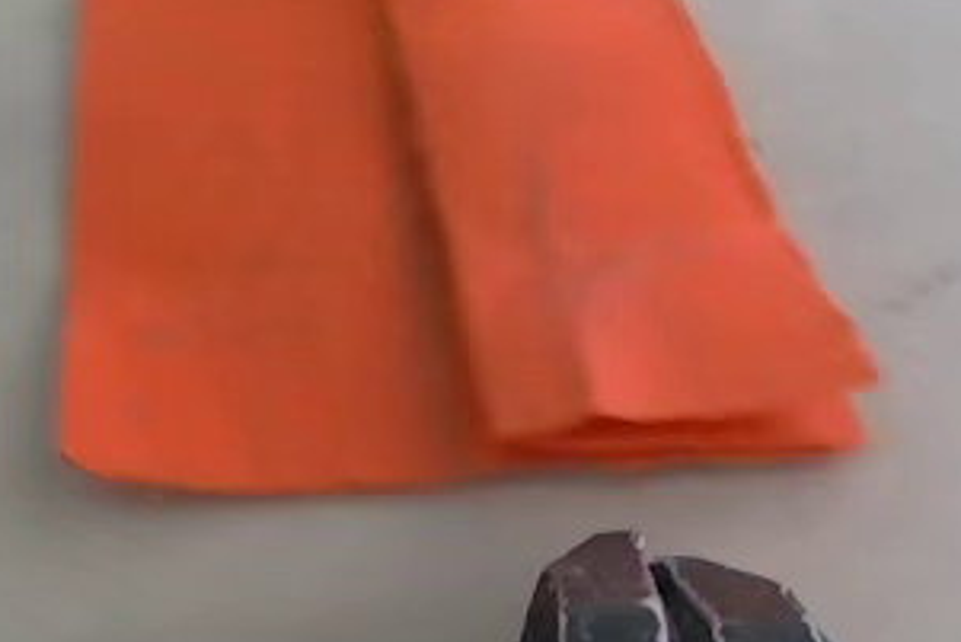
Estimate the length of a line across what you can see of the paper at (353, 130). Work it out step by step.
True size: about 7.5 cm
Opposite edges: (71, 153), (733, 100)
Size in the image = sqrt((733 - 71)^2 + (153 - 100)^2) = 664 px
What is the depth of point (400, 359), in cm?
11.7
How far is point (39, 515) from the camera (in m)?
0.105
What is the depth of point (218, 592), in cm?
10.3
